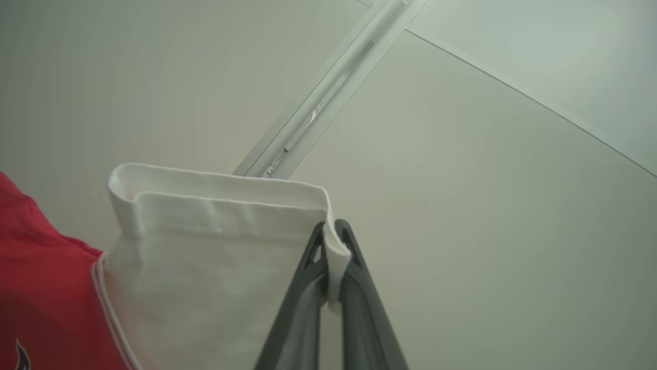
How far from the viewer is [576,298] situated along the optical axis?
35.7 centimetres

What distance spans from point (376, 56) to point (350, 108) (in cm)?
10.9

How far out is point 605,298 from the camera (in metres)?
0.353

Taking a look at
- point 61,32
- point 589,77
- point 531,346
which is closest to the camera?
point 531,346

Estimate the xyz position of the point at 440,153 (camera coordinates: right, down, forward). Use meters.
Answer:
(0.182, -0.083, 0.407)

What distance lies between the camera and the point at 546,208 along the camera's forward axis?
0.381 m

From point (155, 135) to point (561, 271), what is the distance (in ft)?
2.243

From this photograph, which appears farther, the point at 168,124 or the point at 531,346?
the point at 168,124

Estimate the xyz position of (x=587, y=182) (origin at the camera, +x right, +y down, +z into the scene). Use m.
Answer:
(0.411, -0.035, 0.384)

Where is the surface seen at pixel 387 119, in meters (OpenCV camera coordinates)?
(0.098, -0.141, 0.420)

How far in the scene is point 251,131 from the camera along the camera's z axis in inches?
16.80

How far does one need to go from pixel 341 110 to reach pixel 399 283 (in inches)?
11.60

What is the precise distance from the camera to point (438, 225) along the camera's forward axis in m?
0.387

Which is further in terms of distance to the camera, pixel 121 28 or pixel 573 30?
pixel 121 28

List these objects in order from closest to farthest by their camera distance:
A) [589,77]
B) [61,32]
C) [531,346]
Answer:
[531,346] < [589,77] < [61,32]

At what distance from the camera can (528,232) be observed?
37.8cm

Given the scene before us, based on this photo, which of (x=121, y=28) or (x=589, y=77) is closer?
(x=589, y=77)

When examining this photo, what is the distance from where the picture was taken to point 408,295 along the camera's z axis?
376mm

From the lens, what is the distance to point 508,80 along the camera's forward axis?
1.374 ft

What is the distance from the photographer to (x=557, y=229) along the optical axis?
0.376 meters

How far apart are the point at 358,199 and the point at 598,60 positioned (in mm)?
485

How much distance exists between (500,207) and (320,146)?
299mm

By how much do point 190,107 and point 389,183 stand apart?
14.32 inches
